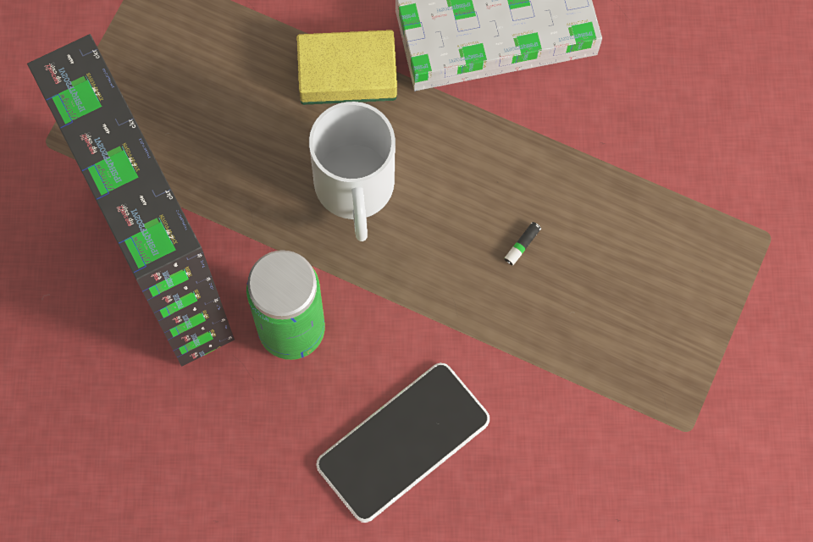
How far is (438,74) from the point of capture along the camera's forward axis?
60.11 inches

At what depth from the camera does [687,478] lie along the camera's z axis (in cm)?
145.5

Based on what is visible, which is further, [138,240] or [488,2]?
[488,2]

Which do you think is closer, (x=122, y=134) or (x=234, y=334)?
(x=122, y=134)

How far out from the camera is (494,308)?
149.5cm

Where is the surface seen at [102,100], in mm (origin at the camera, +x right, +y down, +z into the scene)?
(-228, -128, 1241)

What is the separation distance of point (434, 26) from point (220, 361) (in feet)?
1.201

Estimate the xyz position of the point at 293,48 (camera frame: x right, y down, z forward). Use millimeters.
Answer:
(-107, -211, 1563)

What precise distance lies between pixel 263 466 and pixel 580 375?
294 mm

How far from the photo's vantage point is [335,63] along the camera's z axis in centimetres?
152.4

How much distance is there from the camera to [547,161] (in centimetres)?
153.5

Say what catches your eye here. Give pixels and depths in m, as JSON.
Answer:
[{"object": "battery", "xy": [522, 243], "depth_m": 1.502}, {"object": "mug", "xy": [353, 154], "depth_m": 1.530}]

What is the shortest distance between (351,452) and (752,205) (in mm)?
436

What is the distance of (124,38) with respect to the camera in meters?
1.564

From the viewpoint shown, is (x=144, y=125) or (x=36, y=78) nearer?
(x=36, y=78)

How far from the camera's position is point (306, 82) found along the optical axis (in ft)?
4.982

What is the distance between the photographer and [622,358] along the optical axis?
4.868ft

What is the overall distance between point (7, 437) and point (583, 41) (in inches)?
24.91
